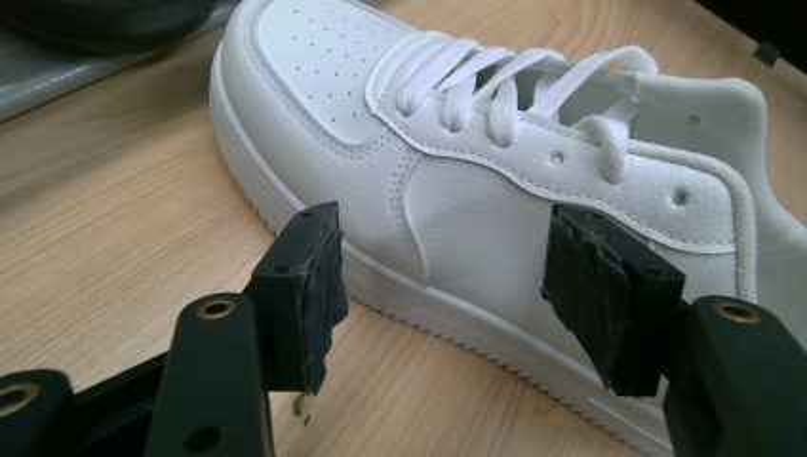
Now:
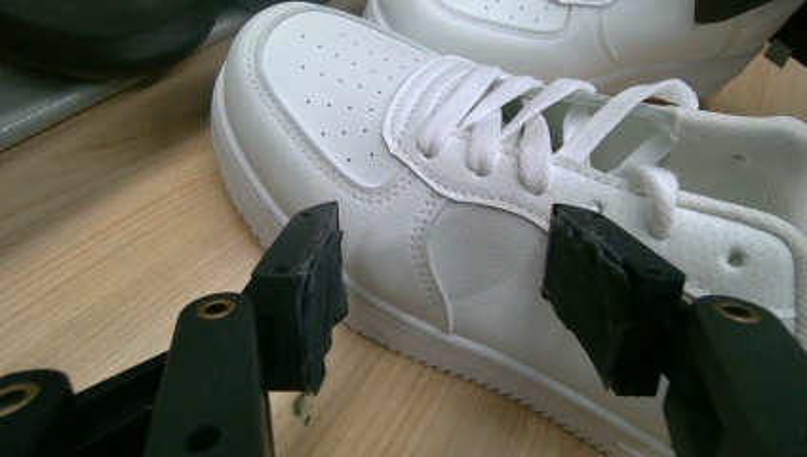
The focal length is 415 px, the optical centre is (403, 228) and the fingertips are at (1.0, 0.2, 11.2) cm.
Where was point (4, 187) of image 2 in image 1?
[15, 148]
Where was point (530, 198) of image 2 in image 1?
[497, 151]
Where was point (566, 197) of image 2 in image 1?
[530, 148]
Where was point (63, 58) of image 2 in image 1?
[75, 29]
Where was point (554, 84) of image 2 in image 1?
[525, 53]
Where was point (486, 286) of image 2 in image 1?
[458, 237]
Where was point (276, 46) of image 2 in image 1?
[271, 19]
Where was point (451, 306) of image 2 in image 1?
[426, 257]
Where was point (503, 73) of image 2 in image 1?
[479, 45]
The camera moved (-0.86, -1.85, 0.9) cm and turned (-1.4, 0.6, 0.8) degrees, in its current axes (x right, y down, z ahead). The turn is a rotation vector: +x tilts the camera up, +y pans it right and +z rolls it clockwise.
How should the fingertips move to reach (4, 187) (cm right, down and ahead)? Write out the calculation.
Match in image 1: (15, 148)
Lens distortion: small
With the camera's turn undone = (15, 148) rotated by (1.4, -0.6, -0.8) degrees = (4, 142)
Shift in y = 142 - 187 = -45 px
Pixels from centre = 142 - 228 = -86 px
Depth = (focal length × move down - pixels from centre × move ahead) / shift = (415 × (-1.85) - (-86) × 0.9) / (-45) = (-767.75 - (-77.4)) / (-45) = -690.35 / (-45) = 15.3 cm
Right of the camera ≈ -14.9 cm
Down from the camera ≈ -1.5 cm
From the fingertips = (right, down, depth) - fingertips = (-14.9, -1.5, 15.3) - (1.0, 0.2, 11.2) = (-15.9, -1.7, 4.1) cm
Between the fingers? no
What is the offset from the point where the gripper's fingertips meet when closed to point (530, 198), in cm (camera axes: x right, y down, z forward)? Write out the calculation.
Match in image 1: (497, 151)
Lens distortion: small
With the camera's turn undone = (497, 151) rotated by (1.4, -0.6, -0.8) degrees = (492, 139)
Shift in y = 139 - 198 = -59 px
Pixels from centre = 139 - 228 = -89 px
Depth = (focal length × move down - pixels from centre × move ahead) / shift = (415 × (-1.85) - (-89) × 0.9) / (-59) = (-767.75 - (-80.1)) / (-59) = -687.65 / (-59) = 11.7 cm
Right of the camera = (x - centre x) × depth / focal length = (530 - 403) × 11.7 / 415 = 3.6 cm
Down from the camera = (y - centre y) × depth / focal length = (198 - 228) × 11.7 / 415 = -0.8 cm
From the fingertips = (right, down, depth) - fingertips = (3.6, -0.8, 11.7) - (1.0, 0.2, 11.2) = (2.6, -1.0, 0.5) cm
Between the fingers? maybe
